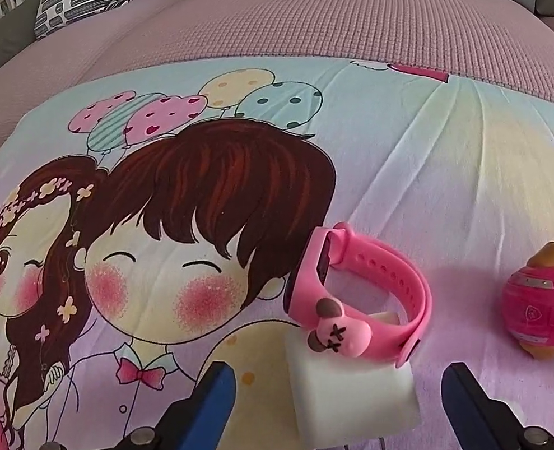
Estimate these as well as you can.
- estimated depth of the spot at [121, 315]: 14.9 cm
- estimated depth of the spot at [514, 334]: 10.6 cm
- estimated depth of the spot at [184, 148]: 20.6 cm
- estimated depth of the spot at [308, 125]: 20.5 cm
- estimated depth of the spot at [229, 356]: 13.3 cm
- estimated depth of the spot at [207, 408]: 8.3 cm
